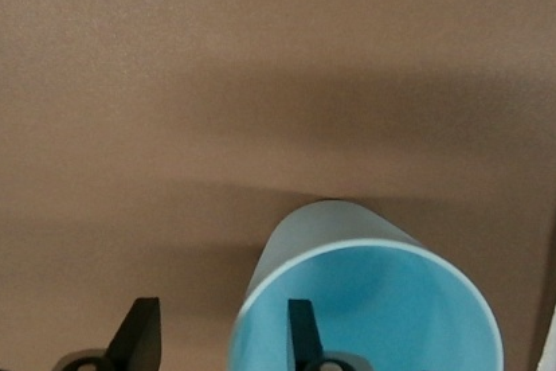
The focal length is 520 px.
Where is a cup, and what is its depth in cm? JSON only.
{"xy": [394, 305], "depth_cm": 20.3}
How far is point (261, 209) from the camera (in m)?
0.215
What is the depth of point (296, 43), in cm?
20.6
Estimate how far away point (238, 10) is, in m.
0.204
